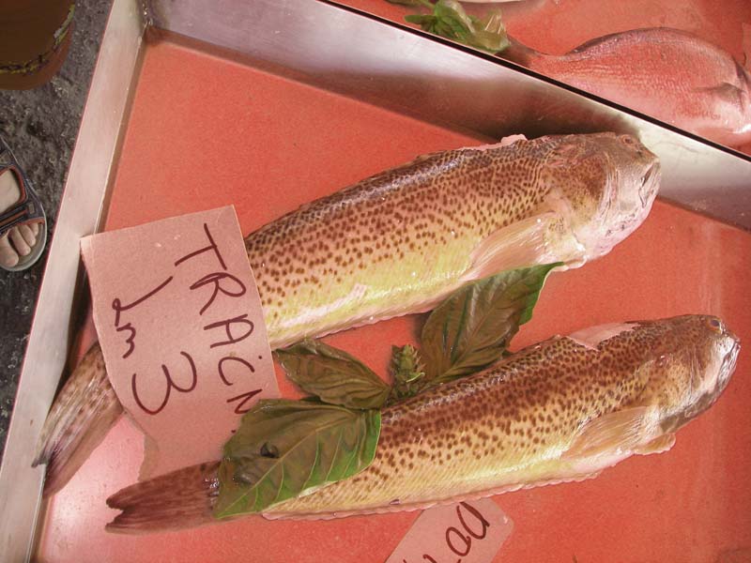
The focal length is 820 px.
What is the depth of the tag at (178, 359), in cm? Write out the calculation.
Edges: (155, 220), (215, 458)
Physical size ≈ 12.7 cm
Apparent size = √((215 - 155)² + (458 - 220)²) = 245 px
Distance = focal length × physical size / apparent size = 820 × 12.7 / 245 = 42.5 cm
